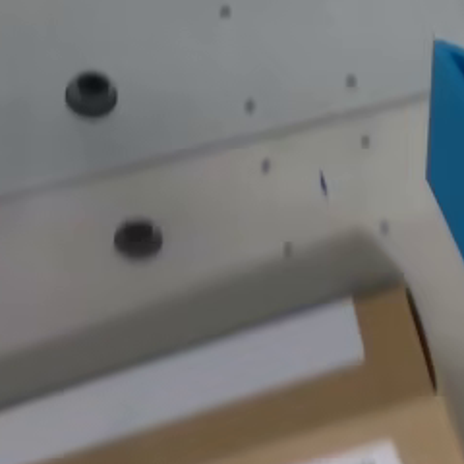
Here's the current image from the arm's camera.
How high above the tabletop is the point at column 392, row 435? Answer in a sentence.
Its height is 67 mm.
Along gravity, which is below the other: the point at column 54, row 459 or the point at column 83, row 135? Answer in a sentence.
The point at column 83, row 135 is lower.
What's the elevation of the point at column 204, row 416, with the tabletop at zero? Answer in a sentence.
Its height is 43 mm.
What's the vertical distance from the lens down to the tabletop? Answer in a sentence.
The camera is at 365 mm.
